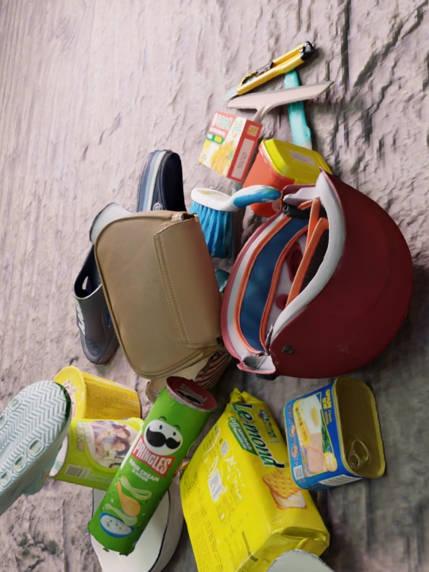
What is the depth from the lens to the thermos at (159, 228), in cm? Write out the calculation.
Edges: (97, 271), (227, 271)
Actual span across the line of sight ≈ 17.7 cm
Apparent span = 227 - 97 = 130 px
Focal length ≈ 730 px
Depth = focal length × actual span / apparent span = 730 × 17.7 / 130 = 99.4 cm
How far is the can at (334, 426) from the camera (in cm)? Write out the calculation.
Edges: (336, 378), (353, 482)
Actual span across the line of sight ≈ 10.9 cm
Apparent span = √((353 - 336)² + (482 - 378)²) = 105 px
Depth = focal length × actual span / apparent span = 730 × 10.9 / 105 = 75.8 cm
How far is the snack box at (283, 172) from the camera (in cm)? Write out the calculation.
Edges: (250, 206), (321, 155)
Actual span across the line of sight ≈ 10.7 cm
Apparent span = √((321 - 250)² + (206 - 155)²) = 87 px
Depth = focal length × actual span / apparent span = 730 × 10.7 / 87 = 89.8 cm
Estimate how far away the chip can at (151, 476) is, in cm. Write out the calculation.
Edges: (196, 384), (103, 547)
Actual span across the line of sight ≈ 23.7 cm
Apparent span = √((196 - 103)² + (547 - 384)²) = 188 px
Depth = focal length × actual span / apparent span = 730 × 23.7 / 188 = 92.0 cm
